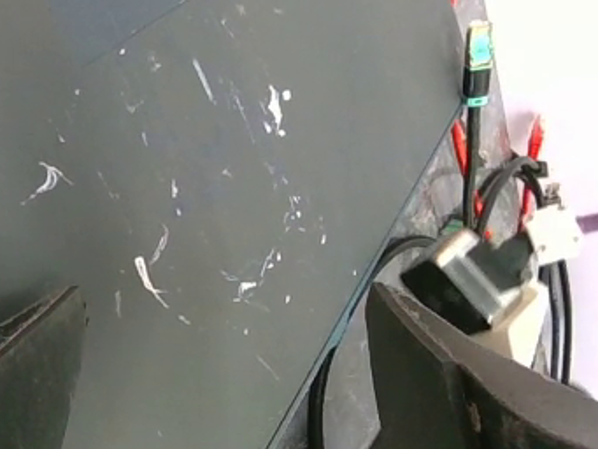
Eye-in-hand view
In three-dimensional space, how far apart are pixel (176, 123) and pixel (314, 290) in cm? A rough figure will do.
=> Approximately 8cm.
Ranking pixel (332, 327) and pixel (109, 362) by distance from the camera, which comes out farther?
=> Pixel (332, 327) is the farther one.
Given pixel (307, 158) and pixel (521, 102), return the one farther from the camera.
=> Pixel (521, 102) is more distant.
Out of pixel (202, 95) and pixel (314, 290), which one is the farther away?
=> Pixel (314, 290), by depth.
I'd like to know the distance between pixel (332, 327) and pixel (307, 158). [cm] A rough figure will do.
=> Approximately 6cm.
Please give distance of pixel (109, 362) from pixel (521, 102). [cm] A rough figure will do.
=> I get 54cm.
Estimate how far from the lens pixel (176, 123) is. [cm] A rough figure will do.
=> 19cm.
